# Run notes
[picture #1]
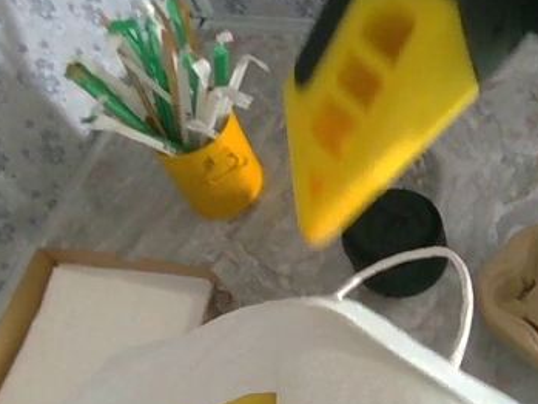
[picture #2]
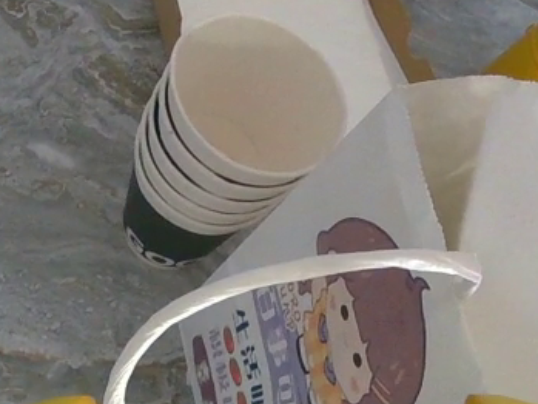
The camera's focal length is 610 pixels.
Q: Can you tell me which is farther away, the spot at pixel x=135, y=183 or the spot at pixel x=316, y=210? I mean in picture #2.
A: the spot at pixel x=135, y=183
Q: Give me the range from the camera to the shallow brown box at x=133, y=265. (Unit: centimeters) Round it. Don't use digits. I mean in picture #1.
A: sixty-one centimetres
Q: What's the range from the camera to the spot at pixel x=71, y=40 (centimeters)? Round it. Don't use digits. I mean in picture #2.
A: forty-six centimetres
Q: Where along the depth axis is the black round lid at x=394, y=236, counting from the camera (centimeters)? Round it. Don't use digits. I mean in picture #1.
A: fifty-two centimetres
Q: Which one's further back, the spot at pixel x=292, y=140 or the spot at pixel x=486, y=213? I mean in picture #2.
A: the spot at pixel x=292, y=140
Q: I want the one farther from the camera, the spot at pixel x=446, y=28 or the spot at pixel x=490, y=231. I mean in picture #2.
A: the spot at pixel x=446, y=28
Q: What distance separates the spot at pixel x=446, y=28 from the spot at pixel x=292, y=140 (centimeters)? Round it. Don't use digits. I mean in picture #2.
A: forty-one centimetres
